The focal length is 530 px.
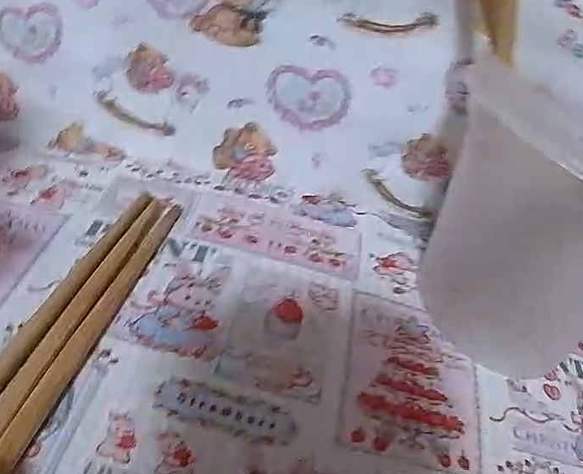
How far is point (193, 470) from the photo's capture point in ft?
0.44

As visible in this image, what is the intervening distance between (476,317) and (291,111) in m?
0.12

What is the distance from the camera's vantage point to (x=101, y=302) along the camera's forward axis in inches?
6.85

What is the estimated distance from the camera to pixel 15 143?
250mm

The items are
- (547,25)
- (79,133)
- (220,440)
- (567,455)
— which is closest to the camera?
(220,440)

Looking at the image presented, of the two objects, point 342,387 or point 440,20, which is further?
point 440,20

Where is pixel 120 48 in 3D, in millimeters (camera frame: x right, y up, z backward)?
(-72, 89, -220)

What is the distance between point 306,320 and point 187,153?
11.0 cm

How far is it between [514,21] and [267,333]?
0.14m

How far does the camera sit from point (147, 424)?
14.2 cm

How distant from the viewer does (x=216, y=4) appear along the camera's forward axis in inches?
8.10

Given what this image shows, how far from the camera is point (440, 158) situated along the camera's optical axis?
0.797 ft

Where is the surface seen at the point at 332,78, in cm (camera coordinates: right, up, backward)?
(2.1, 7.0, -22.5)

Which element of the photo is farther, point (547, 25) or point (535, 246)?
point (547, 25)

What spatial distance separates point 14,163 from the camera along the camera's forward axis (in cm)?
23.5

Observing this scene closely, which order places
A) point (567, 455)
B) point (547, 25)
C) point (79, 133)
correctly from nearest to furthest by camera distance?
point (567, 455) < point (547, 25) < point (79, 133)

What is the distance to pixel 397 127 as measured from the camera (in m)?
0.24

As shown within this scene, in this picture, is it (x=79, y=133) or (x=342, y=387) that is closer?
(x=342, y=387)

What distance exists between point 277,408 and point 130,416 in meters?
0.05

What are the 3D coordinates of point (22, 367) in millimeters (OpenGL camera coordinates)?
(-84, -40, -145)

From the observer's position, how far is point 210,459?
0.14 meters

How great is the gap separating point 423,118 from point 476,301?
88 mm

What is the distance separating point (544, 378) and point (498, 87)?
0.393ft
